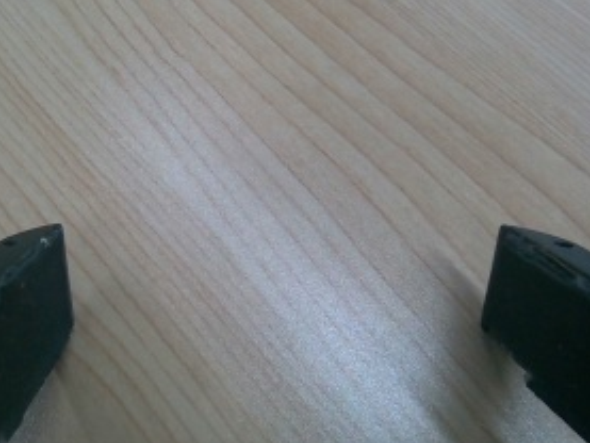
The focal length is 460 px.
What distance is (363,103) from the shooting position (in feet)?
0.43

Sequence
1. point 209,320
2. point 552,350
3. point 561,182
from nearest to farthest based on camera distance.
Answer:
1. point 552,350
2. point 209,320
3. point 561,182

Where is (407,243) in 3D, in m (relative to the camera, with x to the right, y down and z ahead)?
(0.026, 0.005, 0.113)

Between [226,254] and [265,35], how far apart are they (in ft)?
0.24

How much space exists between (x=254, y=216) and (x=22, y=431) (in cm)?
6.7

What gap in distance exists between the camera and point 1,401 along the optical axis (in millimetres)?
60

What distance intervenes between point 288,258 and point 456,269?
3.9 cm

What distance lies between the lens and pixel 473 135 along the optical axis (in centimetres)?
13.0

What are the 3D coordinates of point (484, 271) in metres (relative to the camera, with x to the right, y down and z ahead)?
(0.043, 0.011, 0.112)

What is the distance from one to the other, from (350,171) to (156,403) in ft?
0.23

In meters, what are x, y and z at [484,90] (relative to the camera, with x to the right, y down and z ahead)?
(0.053, -0.037, 0.137)

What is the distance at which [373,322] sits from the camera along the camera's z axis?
4.09 inches

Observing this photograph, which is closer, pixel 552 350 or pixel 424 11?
pixel 552 350

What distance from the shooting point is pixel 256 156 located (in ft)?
0.39

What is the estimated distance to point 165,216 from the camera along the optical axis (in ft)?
0.36

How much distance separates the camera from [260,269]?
0.11 meters

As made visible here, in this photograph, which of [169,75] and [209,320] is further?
[169,75]

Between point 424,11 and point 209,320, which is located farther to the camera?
point 424,11

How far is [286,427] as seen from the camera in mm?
92

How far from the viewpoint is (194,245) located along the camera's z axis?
107mm

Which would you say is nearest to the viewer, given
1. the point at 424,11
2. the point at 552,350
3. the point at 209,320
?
the point at 552,350

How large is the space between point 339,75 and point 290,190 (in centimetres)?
4.1

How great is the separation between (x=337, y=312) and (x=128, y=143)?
0.07m
